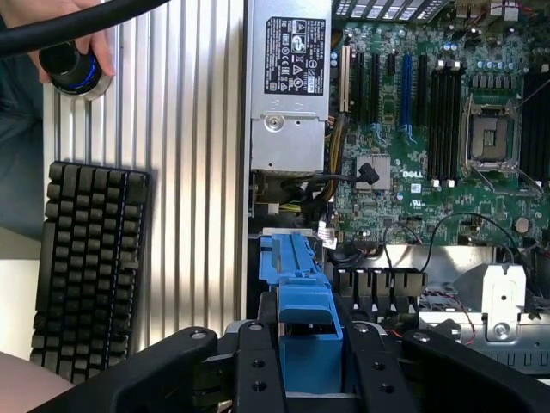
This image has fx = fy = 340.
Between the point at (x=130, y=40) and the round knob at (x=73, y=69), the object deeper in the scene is the point at (x=130, y=40).
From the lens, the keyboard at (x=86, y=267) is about 0.425m away.
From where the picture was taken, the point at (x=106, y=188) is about 0.422m away.
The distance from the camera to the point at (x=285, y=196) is 0.437m.
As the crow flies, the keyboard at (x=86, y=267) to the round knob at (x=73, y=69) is 0.238m.
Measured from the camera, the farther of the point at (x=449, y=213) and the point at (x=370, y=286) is the point at (x=449, y=213).
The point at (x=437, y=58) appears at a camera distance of 0.433m.
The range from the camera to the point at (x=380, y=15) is 0.414m.
